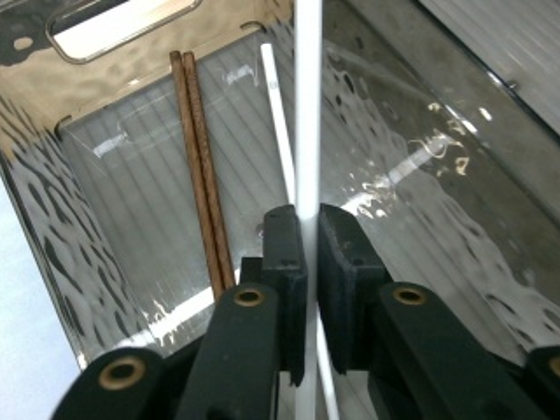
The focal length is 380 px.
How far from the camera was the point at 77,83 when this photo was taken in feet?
0.71

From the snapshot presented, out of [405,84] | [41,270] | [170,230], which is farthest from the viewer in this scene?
[170,230]

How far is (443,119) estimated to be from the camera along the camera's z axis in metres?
0.15

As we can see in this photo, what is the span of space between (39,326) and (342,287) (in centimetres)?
18.3

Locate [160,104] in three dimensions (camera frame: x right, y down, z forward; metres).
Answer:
(-0.074, -0.065, 0.231)

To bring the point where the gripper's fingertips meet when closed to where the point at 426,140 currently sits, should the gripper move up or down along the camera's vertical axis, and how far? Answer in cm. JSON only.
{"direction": "up", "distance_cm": 3.7}

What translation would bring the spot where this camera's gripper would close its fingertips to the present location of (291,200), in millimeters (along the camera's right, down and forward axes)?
(-2, -13, 91)

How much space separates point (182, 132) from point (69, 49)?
0.234ft

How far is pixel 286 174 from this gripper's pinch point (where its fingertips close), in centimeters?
10.0

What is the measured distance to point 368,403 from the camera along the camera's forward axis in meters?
0.17

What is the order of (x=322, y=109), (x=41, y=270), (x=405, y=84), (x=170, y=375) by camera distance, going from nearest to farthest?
(x=170, y=375) < (x=41, y=270) < (x=405, y=84) < (x=322, y=109)

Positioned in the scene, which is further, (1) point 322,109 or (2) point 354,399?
(1) point 322,109

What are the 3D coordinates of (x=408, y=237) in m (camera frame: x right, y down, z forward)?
(0.067, 0.014, 0.200)

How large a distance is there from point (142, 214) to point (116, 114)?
0.07m

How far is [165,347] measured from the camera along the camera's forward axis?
0.18 m

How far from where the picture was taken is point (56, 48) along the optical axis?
193 millimetres

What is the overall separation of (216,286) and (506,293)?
0.444 ft

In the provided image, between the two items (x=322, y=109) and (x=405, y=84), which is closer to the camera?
(x=405, y=84)

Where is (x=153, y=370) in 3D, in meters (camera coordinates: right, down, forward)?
(-0.019, 0.024, 0.057)

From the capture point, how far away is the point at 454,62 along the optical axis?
0.502 feet

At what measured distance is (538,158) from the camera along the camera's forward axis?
0.470 feet

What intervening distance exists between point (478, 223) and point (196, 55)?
18.9 cm

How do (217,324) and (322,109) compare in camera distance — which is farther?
(322,109)

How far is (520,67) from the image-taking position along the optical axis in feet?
0.77

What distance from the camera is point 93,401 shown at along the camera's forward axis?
1.98 inches

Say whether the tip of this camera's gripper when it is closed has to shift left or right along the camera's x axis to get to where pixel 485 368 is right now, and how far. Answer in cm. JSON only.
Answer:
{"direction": "right", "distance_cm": 2.1}
